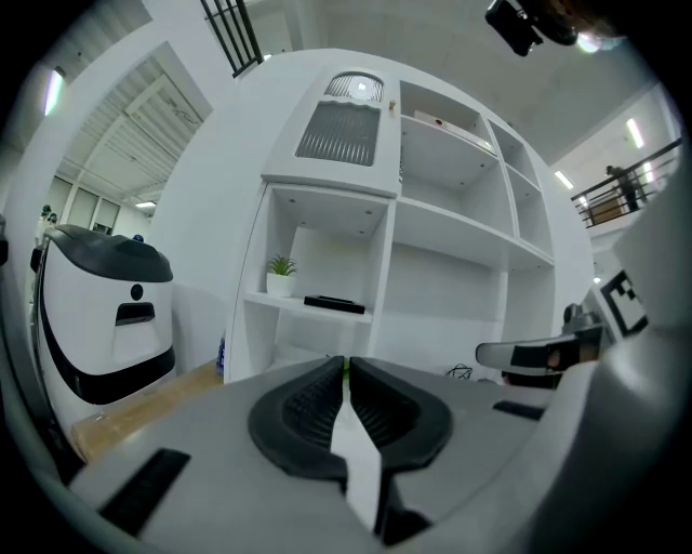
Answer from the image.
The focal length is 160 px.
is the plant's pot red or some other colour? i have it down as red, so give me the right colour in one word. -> white
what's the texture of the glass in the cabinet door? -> the glass has vertical ribs running down it.
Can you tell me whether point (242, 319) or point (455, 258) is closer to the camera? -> point (242, 319)
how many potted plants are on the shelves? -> there's one potted plant on the shelves.
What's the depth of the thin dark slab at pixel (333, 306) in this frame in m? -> about 0.294 metres
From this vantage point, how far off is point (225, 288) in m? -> about 0.613 metres
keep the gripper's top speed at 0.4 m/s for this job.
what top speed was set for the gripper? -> 0.4 m/s
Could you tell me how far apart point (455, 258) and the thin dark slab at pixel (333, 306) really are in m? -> about 0.605 metres
